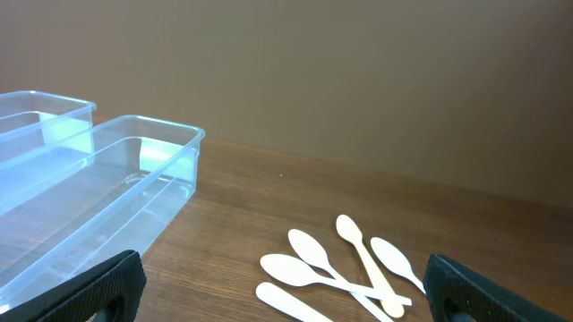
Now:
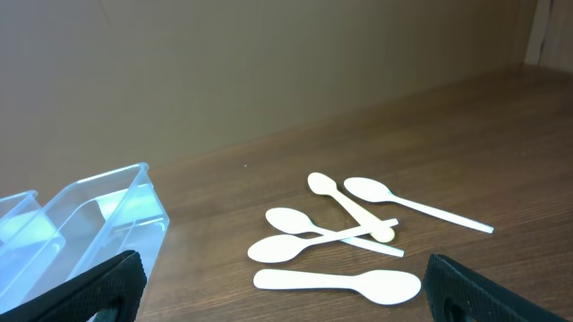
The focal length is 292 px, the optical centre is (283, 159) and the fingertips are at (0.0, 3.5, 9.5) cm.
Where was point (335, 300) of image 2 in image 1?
out of view
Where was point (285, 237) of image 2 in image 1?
[299, 262]
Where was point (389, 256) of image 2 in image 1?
out of view
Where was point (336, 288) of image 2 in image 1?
out of view
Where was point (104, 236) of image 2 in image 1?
[149, 182]
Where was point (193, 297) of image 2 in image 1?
[194, 274]
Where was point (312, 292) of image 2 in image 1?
out of view
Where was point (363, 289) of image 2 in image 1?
out of view
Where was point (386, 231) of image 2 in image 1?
[397, 306]
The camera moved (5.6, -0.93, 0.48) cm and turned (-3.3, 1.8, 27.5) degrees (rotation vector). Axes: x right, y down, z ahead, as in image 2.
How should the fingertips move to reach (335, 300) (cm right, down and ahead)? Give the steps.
Match in image 1: out of view, so can't triangulate
Estimated depth ≈ 27.1 cm
Right of the camera = (x - centre x) × depth / focal length = (335 - 283) × 27.1 / 292 = 4.8 cm
Down from the camera = (y - centre y) × depth / focal length = (300 - 159) × 27.1 / 292 = 13.1 cm
From the fingertips = (right, down, depth) - fingertips = (4.8, 13.1, 27.1) - (0.0, 3.5, 9.5) = (4.8, 9.6, 17.6) cm
Between the fingers? no
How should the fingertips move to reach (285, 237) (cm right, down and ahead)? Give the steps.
Match in image 1: (299, 262)
Lens distortion: small
With the camera's turn undone = (299, 262) rotated by (3.3, -1.8, -27.5) degrees = (331, 227)
Shift in x = 331 - 285 = 46 px
Pixels from centre = 331 - 283 = 48 px
Depth = (focal length × move right - pixels from centre × move ahead) / shift = (292 × 5.6 - 48 × 0.48) / 46 = (1635.2 - 23.04) / 46 = 1612.16 / 46 = 35.0 cm
Right of the camera = (x - centre x) × depth / focal length = (285 - 283) × 35.0 / 292 = 0.2 cm
Down from the camera = (y - centre y) × depth / focal length = (237 - 159) × 35.0 / 292 = 9.3 cm
From the fingertips = (right, down, depth) - fingertips = (0.2, 9.3, 35.0) - (0.0, 3.5, 9.5) = (0.2, 5.8, 25.5) cm
Between the fingers? no
